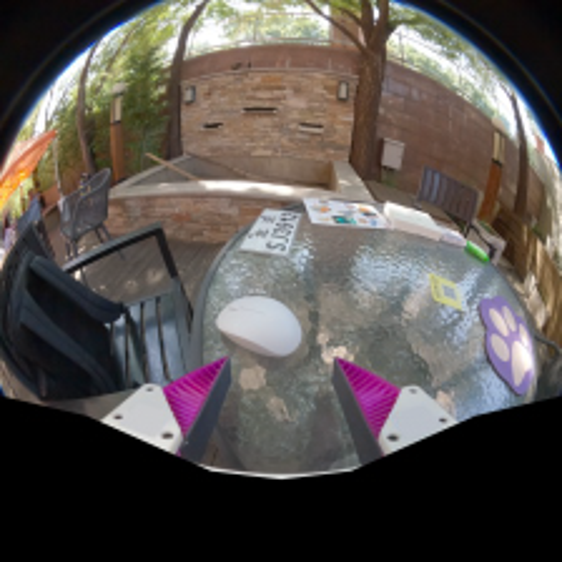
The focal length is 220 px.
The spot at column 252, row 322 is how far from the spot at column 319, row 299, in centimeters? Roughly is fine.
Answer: 11 cm
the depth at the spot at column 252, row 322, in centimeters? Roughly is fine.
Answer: 22 cm
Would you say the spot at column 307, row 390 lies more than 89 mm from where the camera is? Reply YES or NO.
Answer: YES
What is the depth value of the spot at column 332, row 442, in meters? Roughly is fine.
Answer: 0.15 m
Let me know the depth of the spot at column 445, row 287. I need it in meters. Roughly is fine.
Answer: 0.33 m
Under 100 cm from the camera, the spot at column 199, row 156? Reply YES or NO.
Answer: NO
